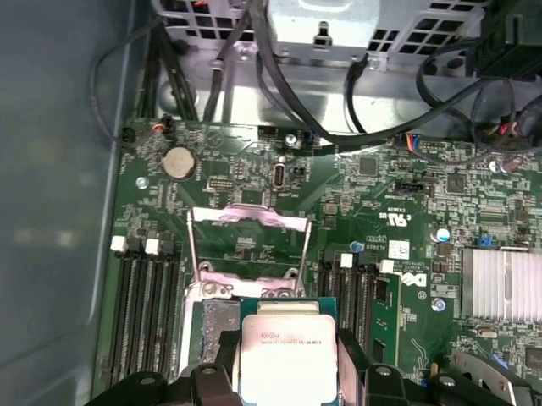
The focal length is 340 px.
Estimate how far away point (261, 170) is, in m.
0.220
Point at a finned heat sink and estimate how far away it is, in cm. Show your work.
Position in the image: (504, 284)
Opposite edges: (499, 320), (504, 251)
Apparent span = sqrt((504 - 499)^2 + (320 - 251)^2) = 69 px
True span ≈ 4.1 cm
Distance = focal length * true span / apparent span = 340 * 4.1 / 69 = 20.2 cm
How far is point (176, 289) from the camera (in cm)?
20.8
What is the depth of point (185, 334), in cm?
20.7
